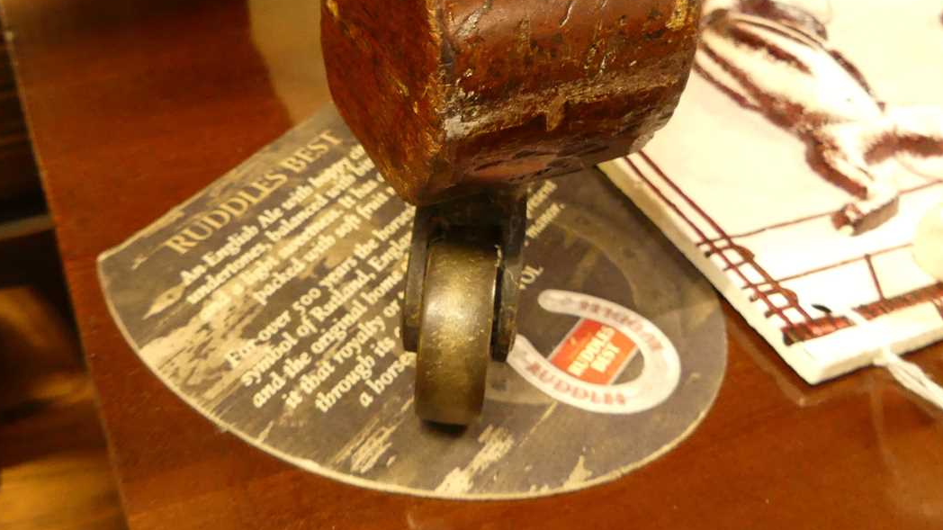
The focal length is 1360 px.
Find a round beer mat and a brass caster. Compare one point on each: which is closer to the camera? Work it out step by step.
Round beer mat: pixel (343, 368), depth: about 20.9 cm
Brass caster: pixel (463, 298), depth: about 18.7 cm
Comparison: 18.7 < 20.9
Closer to the camera: brass caster
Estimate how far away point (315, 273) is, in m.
0.225
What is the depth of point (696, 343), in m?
0.215
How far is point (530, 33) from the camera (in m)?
0.158
